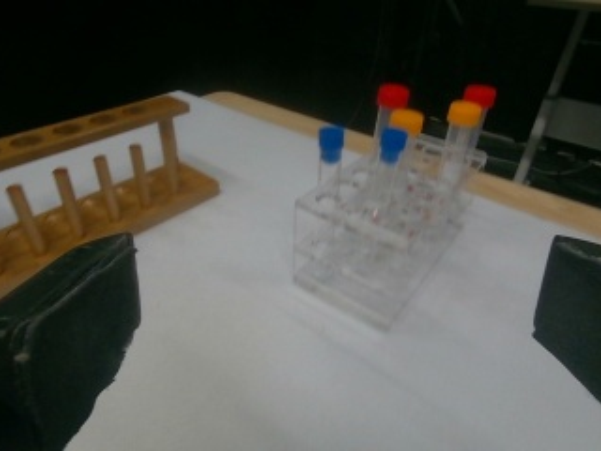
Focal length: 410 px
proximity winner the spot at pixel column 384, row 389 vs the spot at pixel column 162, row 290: the spot at pixel column 384, row 389
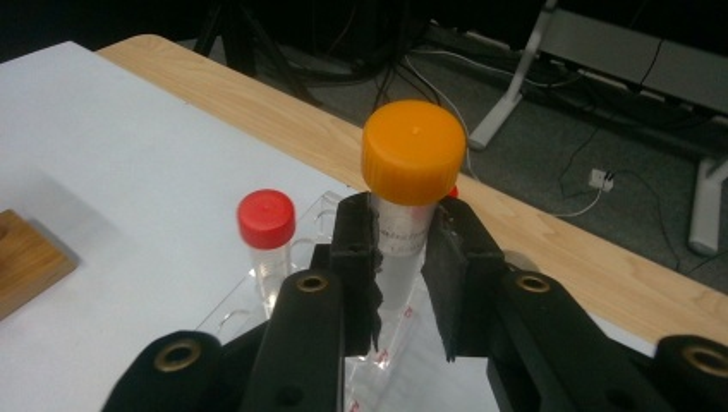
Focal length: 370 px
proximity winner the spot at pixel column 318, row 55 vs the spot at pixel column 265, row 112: the spot at pixel column 265, row 112
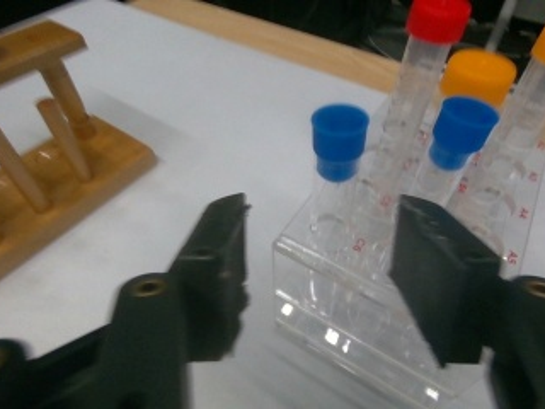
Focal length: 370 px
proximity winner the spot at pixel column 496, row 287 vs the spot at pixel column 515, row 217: the spot at pixel column 496, row 287
